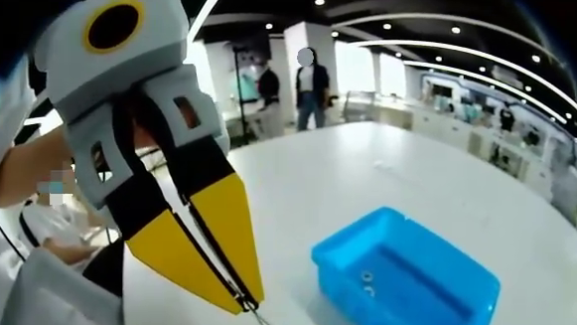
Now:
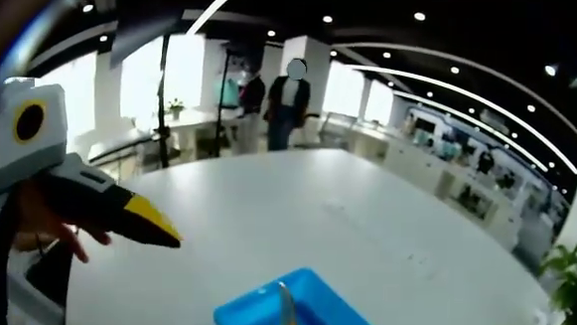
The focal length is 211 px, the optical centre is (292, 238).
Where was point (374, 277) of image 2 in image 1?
[440, 223]
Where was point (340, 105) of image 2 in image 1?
[355, 83]
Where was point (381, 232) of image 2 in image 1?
[433, 185]
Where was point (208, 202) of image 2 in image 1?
[261, 178]
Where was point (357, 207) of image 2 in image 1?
[404, 166]
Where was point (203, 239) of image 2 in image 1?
[267, 208]
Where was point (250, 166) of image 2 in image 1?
[291, 145]
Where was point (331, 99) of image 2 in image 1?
[344, 79]
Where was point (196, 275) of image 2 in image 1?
[270, 240]
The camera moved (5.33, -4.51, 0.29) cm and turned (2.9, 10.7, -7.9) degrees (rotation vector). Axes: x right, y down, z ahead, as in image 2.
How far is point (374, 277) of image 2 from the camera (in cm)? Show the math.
Same point in image 1: (440, 223)
Lens distortion: too large to triangulate
Depth by eye ≈ 32.8 cm
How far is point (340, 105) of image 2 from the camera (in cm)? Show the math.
Same point in image 1: (355, 83)
Lens distortion: too large to triangulate
Depth by eye ≈ 378.5 cm
